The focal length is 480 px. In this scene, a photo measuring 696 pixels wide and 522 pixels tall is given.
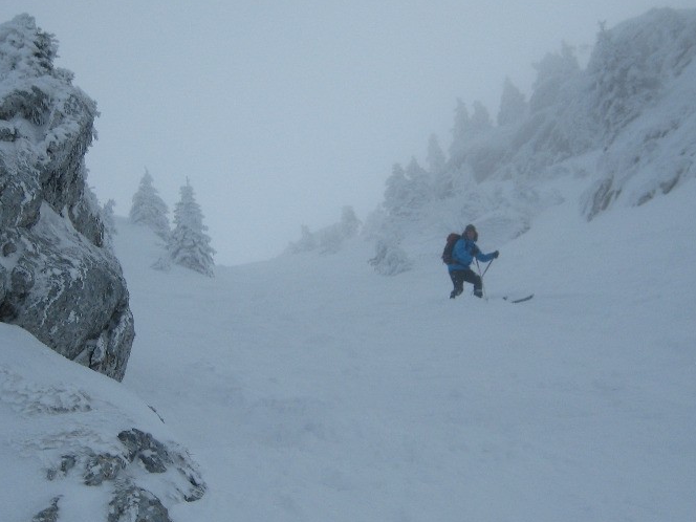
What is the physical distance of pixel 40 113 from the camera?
8.14 meters

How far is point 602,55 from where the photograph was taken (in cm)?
3502

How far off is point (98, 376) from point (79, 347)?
1.04 meters

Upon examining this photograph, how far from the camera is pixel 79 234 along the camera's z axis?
27.4 feet

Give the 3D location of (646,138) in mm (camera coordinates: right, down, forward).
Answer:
(15998, -6453, 26095)

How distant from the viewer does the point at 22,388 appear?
5233 millimetres

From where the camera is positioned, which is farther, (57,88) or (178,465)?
(57,88)

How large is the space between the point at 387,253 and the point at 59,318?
75.0ft

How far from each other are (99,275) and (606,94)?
1454 inches

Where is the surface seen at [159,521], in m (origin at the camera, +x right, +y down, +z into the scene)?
(-1.79, 2.50, 4.46)

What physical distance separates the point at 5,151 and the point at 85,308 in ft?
8.43

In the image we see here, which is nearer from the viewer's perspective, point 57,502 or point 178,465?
point 57,502

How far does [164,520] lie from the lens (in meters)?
4.49

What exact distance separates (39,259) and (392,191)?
3872 centimetres

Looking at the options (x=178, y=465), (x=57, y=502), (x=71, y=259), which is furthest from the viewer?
(x=71, y=259)

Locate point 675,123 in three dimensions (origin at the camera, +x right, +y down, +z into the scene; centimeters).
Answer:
(1690, -701, 2514)

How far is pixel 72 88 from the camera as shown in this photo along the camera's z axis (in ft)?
29.3

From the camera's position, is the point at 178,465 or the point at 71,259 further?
the point at 71,259

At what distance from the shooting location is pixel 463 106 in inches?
3031

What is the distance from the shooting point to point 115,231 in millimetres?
38109

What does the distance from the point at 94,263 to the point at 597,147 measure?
46.6 meters

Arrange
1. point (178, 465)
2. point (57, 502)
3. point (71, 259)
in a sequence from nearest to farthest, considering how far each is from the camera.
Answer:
point (57, 502), point (178, 465), point (71, 259)

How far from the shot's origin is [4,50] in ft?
37.4
